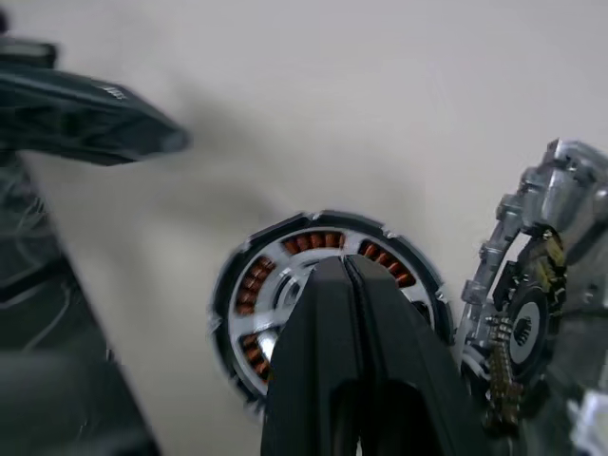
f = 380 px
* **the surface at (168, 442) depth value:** 13.3 cm
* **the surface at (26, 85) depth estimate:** 12.3 cm
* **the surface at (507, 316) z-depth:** 10.1 cm
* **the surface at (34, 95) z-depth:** 12.4 cm
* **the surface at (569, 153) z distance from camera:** 9.1 cm
